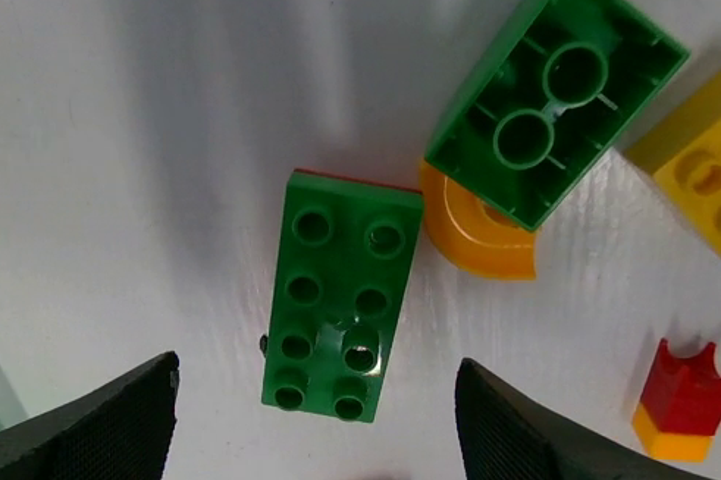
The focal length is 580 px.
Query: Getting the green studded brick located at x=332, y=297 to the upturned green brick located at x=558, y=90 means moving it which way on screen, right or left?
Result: Right
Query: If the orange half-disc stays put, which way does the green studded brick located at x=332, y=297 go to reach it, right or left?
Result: Right
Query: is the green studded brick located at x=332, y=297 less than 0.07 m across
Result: Yes
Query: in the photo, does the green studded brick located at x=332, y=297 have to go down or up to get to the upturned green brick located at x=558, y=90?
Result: Up
